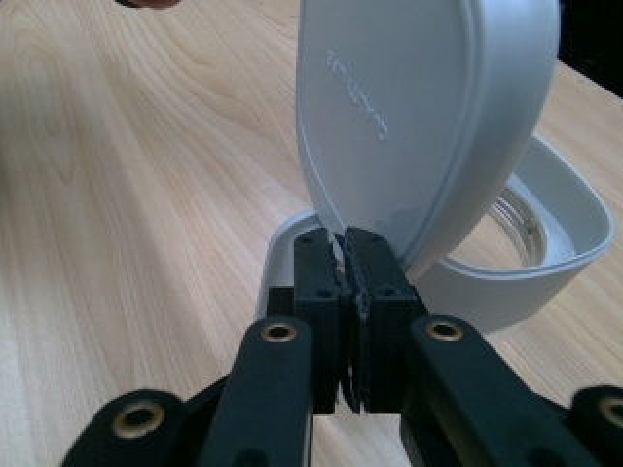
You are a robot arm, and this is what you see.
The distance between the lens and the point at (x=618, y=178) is 32.4 cm.
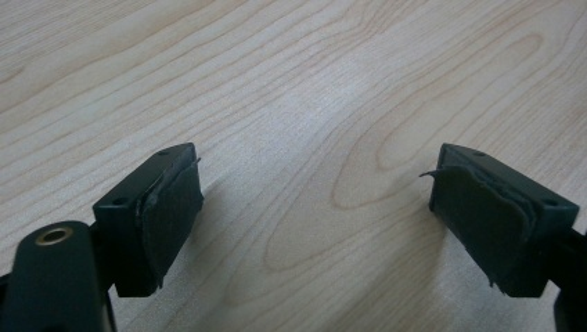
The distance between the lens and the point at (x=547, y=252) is 6.3 cm.
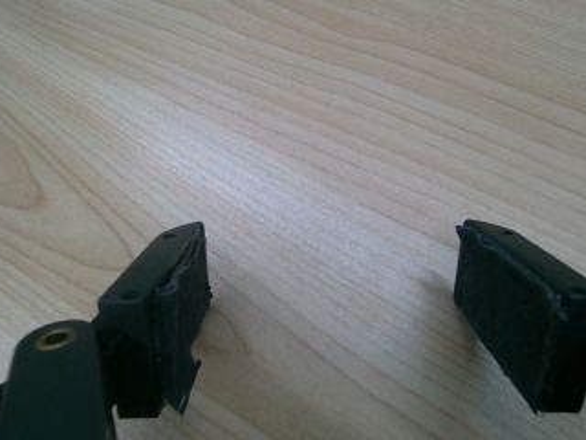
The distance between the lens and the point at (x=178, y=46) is 15.8 cm.
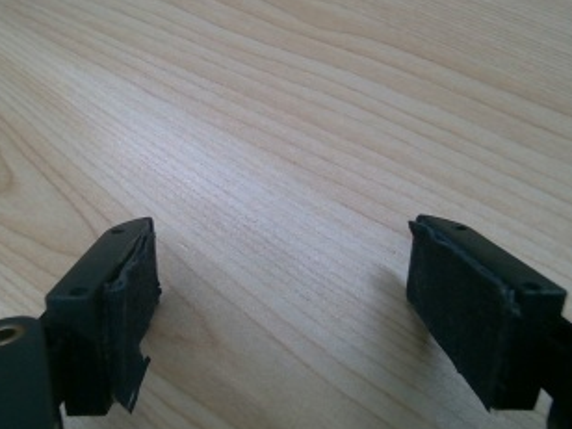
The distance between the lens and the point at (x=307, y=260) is 11.3 cm.
